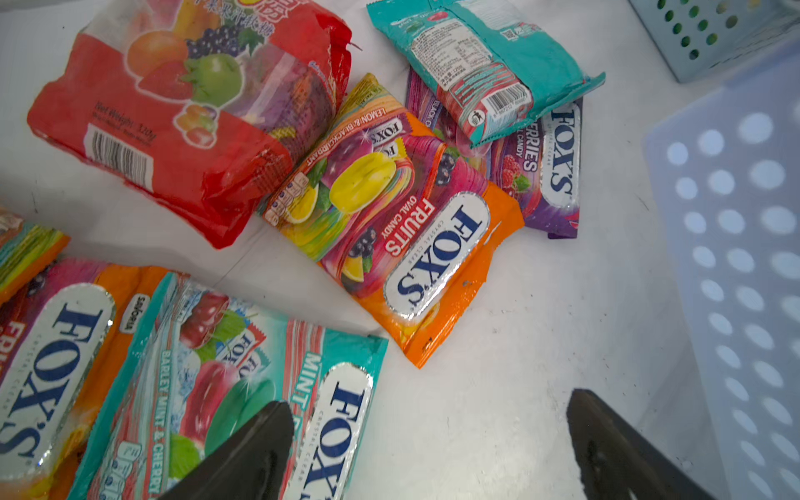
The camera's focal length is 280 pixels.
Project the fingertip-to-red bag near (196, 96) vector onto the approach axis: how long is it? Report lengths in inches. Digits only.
4.6
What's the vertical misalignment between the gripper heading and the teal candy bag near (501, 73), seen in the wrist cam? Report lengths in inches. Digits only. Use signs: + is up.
4.0
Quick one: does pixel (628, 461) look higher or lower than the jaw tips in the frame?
lower
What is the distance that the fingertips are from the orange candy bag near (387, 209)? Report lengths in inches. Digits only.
4.6
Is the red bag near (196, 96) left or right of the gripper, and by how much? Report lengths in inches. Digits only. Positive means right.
-4.8
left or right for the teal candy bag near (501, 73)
right
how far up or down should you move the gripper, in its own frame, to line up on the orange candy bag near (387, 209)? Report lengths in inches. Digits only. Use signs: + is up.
1.1
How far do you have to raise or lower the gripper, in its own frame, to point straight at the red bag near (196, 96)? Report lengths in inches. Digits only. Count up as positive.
3.5
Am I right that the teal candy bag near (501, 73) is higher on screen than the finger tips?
yes
